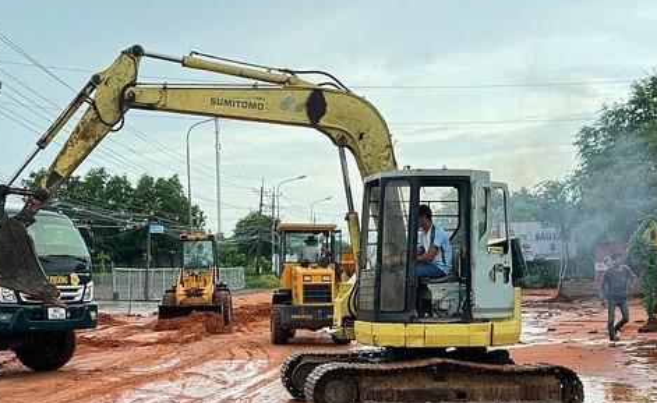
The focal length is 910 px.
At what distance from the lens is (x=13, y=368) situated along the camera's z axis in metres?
15.1

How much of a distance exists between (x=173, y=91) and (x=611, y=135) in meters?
35.5

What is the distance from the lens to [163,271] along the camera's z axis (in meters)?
47.6

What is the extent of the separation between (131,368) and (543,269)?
41285 mm

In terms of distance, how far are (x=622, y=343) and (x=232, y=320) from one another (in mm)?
11382

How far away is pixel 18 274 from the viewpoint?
41.3 feet

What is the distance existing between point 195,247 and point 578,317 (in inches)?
464

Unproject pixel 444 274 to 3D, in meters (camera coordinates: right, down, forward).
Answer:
(1.25, 0.80, 10.05)

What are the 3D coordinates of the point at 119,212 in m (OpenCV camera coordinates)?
(-14.38, 0.76, 61.64)

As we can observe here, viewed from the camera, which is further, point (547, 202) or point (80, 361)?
point (547, 202)

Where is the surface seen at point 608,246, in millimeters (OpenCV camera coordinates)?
(6054, 1003, 20319)

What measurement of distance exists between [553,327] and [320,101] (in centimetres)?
1390

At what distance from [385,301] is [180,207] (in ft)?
191

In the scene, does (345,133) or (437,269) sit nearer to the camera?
(437,269)

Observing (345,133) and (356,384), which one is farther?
(345,133)

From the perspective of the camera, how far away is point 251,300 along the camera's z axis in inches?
1763

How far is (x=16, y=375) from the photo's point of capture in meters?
14.0

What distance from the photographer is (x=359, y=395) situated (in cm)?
959

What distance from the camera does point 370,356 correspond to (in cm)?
1066

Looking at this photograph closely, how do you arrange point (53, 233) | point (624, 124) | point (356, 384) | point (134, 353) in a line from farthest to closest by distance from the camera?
point (624, 124) → point (134, 353) → point (53, 233) → point (356, 384)

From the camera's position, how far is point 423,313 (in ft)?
32.9

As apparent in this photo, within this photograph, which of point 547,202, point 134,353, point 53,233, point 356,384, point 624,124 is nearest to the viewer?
point 356,384

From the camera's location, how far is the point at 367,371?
9566 mm
